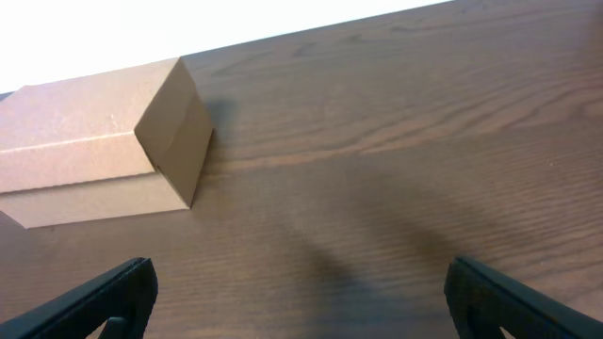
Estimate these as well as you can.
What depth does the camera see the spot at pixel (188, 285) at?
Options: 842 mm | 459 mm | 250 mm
250 mm
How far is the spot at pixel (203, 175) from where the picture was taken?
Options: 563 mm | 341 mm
341 mm
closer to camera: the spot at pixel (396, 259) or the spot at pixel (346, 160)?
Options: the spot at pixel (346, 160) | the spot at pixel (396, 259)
the spot at pixel (396, 259)
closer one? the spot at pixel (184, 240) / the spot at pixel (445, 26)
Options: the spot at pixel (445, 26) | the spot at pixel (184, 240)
the spot at pixel (184, 240)
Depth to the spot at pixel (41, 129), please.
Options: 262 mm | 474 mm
262 mm
